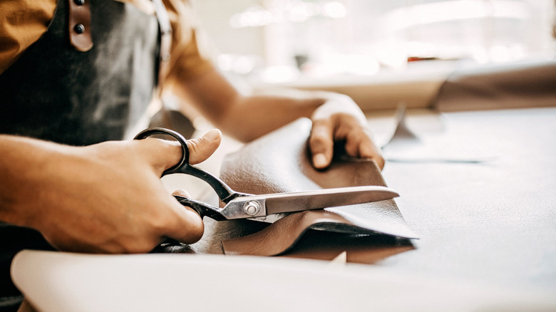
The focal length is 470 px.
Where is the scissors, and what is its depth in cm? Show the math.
Location: (265, 200)
Edges: (135, 138), (395, 196)
Size in pixels = sqrt((395 - 135)^2 + (196 - 138)^2) = 266 px
True size ≈ 24.0 cm
Distance from the camera = focal length * true size / size in pixels = 470 * 24.0 / 266 = 42.4 cm
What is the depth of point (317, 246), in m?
0.411
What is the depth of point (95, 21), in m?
0.603
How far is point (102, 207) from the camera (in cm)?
36.1
